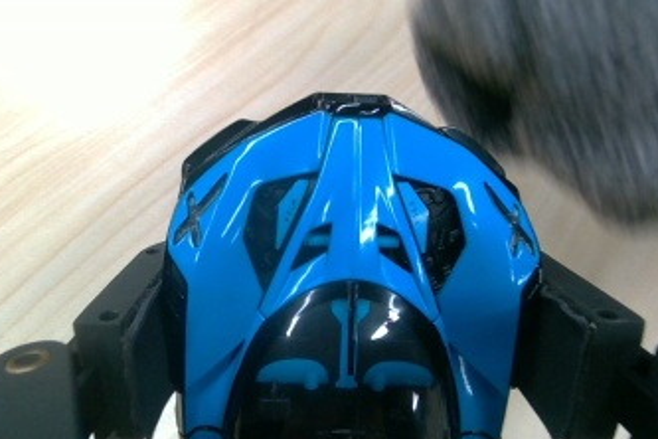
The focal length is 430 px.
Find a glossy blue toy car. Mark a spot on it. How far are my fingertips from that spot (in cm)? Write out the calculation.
Where the fingertips would meet: pixel (331, 265), depth ≈ 11.4 cm
Glossy blue toy car: pixel (350, 265), depth ≈ 6.7 cm
Ahead = object depth - fingertip depth = 6.7 - 11.4 = -4.7 cm
Right of the fingertips ≈ -0.1 cm
Down from the fingertips ≈ -0.3 cm
Total distance = √(ahead² + right² + down²) = √((-4.7)² + (-0.1)² + (-0.3)²) = 4.7 cm
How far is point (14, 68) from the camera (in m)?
0.228
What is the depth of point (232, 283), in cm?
6.9
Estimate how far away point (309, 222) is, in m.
0.068
